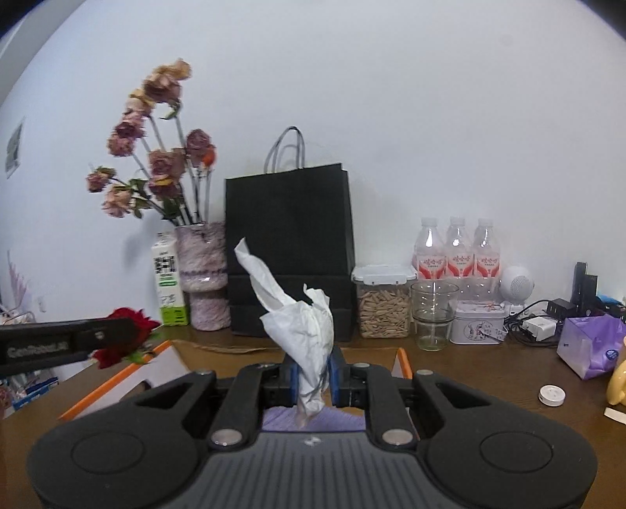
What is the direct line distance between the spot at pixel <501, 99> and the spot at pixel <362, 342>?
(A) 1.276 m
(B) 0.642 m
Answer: B
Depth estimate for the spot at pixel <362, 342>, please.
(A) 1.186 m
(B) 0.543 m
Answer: B
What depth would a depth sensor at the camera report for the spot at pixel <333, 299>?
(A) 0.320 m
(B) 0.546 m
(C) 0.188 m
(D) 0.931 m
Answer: B
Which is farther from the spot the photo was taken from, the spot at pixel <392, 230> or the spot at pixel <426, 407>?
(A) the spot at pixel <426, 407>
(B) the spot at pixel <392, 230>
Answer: B
